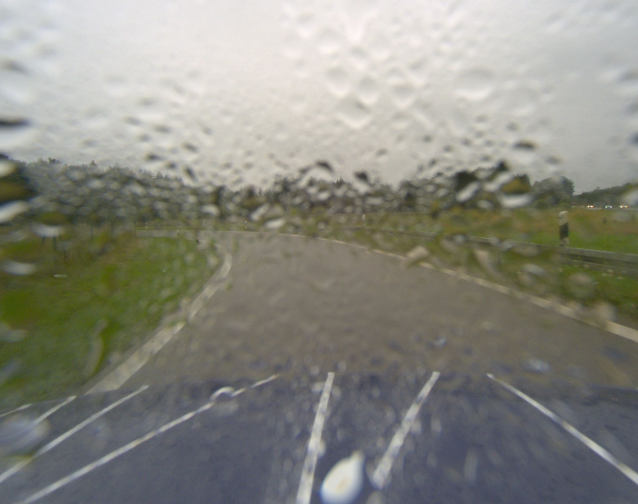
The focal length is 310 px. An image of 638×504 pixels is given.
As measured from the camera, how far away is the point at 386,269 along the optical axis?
27.5 feet

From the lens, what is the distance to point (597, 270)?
459 centimetres

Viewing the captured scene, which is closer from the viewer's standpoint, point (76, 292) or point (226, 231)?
point (76, 292)

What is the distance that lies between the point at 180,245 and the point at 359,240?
1282 centimetres

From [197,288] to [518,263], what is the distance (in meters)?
7.26

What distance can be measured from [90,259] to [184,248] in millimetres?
9557

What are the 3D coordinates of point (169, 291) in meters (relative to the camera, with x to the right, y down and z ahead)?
(-3.51, 0.89, 7.66)

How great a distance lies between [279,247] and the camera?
1557cm

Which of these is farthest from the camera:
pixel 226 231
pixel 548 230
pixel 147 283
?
pixel 226 231

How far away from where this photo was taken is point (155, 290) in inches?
312

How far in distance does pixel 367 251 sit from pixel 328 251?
160 centimetres

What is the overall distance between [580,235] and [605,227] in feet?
11.0

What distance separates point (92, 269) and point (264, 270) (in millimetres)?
4901

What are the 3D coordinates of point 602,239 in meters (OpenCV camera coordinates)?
(10.23, -0.44, 10.75)

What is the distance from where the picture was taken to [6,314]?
573 cm

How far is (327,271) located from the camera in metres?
8.85

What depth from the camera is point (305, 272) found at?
29.7ft

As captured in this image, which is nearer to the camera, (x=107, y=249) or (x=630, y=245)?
(x=630, y=245)

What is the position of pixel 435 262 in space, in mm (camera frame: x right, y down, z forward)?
(3303, 274, 8689)

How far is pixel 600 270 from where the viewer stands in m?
4.53

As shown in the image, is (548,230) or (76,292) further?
(548,230)

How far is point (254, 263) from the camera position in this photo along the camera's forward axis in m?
11.4

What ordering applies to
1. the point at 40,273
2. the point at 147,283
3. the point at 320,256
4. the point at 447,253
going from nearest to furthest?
the point at 40,273 < the point at 147,283 < the point at 447,253 < the point at 320,256
